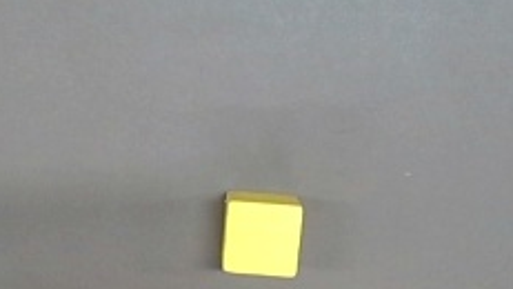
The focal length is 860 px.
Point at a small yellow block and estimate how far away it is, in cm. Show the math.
Location: (260, 223)
Opposite edges: (260, 273), (264, 194)
Size in pixels = √((264 − 260)² + (273 − 194)²) = 79 px
True size ≈ 5.3 cm
Depth = focal length × true size / size in pixels = 860 × 5.3 / 79 = 57.7 cm
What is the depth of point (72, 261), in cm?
62.5
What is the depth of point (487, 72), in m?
0.60
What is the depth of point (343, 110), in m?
0.60
